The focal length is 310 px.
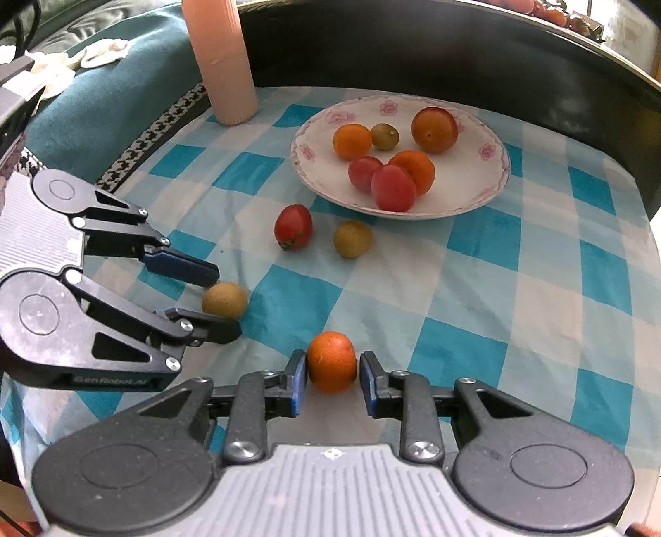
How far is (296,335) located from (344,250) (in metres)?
0.063

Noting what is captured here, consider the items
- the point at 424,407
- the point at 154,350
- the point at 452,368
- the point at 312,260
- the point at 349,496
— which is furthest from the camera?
the point at 312,260

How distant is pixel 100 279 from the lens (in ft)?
0.743

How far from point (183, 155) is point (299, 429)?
0.321 m

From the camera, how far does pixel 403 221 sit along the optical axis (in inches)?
8.70

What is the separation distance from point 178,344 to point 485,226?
218 mm

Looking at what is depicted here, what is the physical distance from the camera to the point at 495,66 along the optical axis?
23.2cm

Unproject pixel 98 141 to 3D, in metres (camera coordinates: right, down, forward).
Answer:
(-0.259, -0.162, 0.240)

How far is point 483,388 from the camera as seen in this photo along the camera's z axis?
81mm

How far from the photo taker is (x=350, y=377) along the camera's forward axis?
13.4 centimetres

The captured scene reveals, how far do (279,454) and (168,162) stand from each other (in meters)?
0.360

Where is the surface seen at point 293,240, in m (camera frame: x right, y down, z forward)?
(-0.026, -0.032, 0.204)

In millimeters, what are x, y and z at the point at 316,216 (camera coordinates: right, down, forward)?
(-12, -55, 234)

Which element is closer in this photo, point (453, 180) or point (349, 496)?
point (349, 496)

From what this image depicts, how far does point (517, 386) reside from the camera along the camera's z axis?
149 mm

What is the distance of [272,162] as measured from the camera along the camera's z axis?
0.279 m

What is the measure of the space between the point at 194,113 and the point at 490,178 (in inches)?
15.22

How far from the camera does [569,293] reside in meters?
0.171

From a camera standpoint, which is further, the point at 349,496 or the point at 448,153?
the point at 448,153

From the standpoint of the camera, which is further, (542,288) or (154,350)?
(542,288)

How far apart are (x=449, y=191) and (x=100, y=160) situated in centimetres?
36.1

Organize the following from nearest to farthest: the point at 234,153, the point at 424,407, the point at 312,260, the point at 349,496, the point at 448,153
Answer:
the point at 349,496
the point at 424,407
the point at 312,260
the point at 448,153
the point at 234,153

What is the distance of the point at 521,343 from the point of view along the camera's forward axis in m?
0.161
